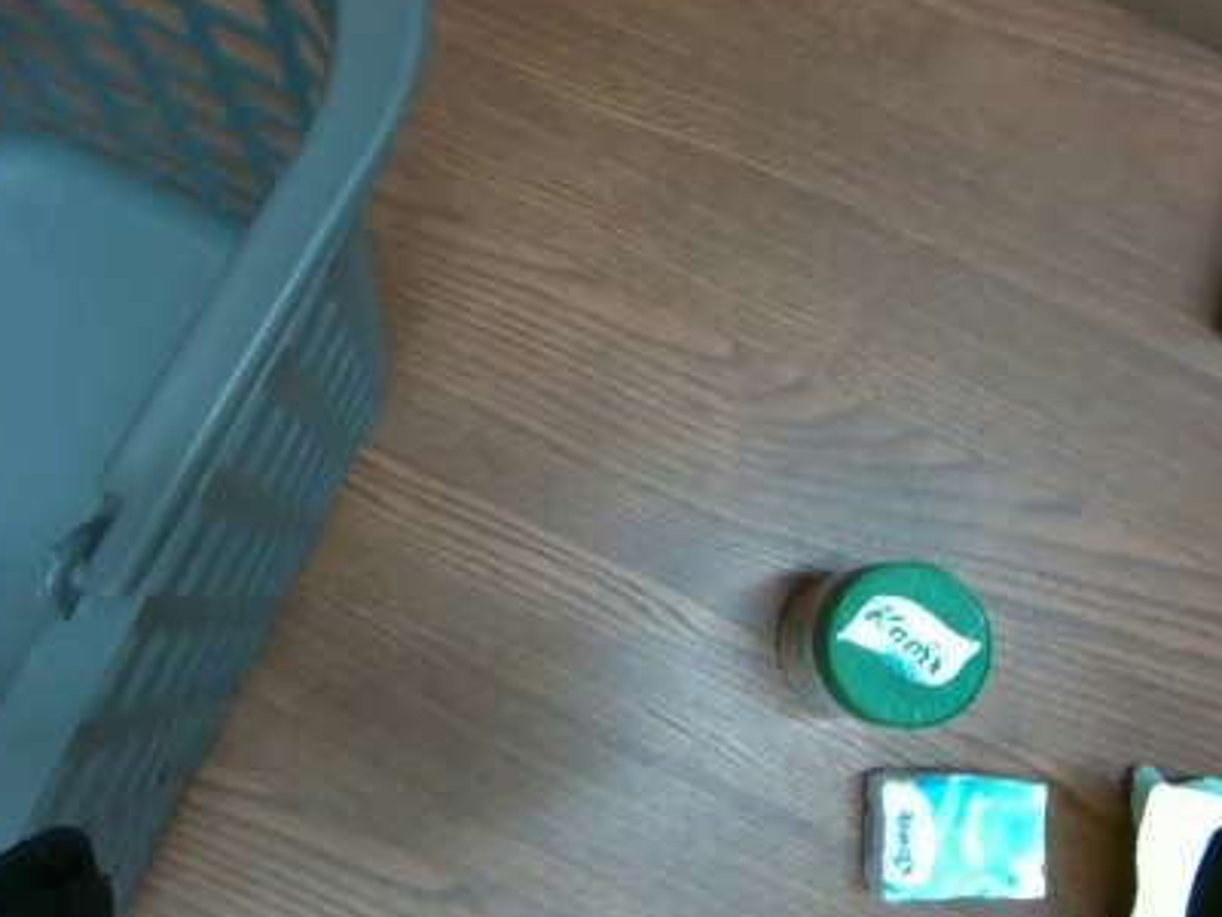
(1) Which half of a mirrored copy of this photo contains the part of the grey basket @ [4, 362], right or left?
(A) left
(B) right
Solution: B
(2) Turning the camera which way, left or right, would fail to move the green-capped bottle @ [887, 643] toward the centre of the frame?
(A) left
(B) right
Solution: A
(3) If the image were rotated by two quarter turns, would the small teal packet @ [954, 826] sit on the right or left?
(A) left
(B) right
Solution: A
